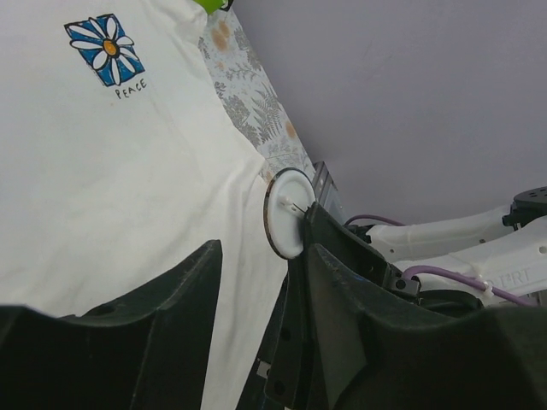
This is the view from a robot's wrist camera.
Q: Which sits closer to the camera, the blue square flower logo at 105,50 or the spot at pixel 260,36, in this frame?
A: the blue square flower logo at 105,50
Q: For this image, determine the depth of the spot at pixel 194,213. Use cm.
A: 41.9 centimeters
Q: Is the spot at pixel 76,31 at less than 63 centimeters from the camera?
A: yes
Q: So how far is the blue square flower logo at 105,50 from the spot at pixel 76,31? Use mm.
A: 31 millimeters
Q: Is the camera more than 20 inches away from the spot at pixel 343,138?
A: yes
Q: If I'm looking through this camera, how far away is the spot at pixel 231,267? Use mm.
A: 451 millimeters
